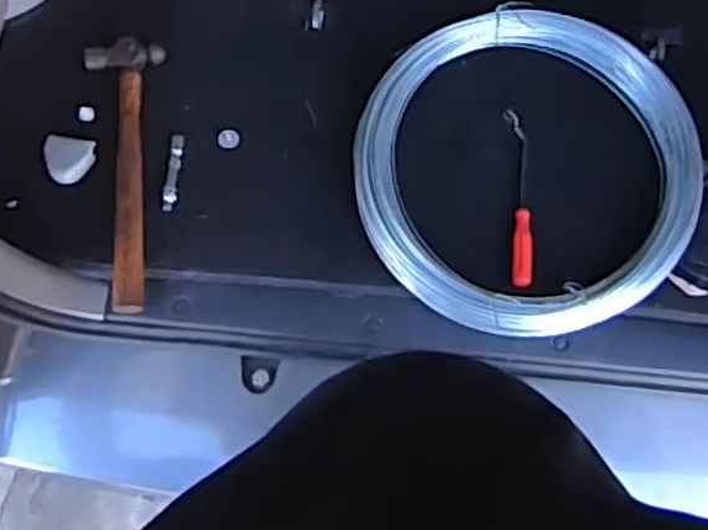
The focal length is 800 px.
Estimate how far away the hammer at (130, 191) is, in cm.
93.7
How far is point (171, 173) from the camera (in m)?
0.95
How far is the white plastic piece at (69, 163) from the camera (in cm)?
95.1
